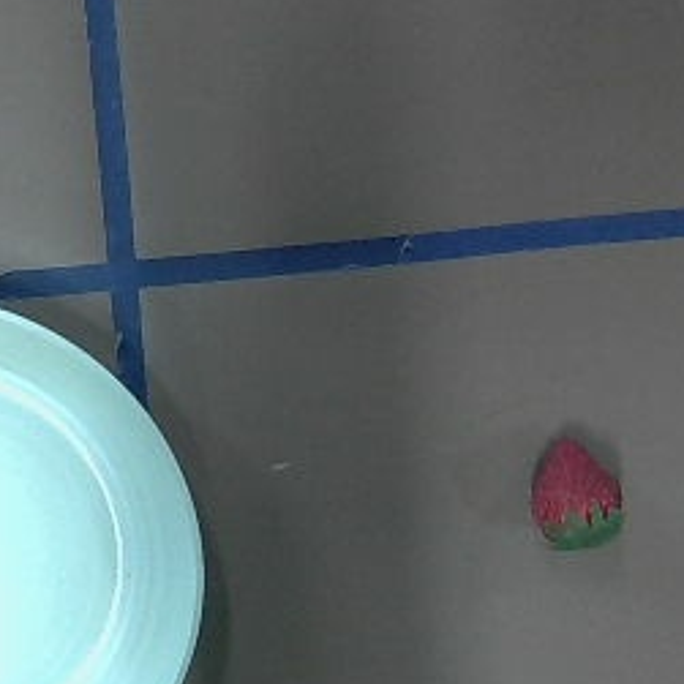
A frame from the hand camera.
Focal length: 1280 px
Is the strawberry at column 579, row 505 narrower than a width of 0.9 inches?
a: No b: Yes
a
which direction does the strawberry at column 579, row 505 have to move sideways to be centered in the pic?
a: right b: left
b
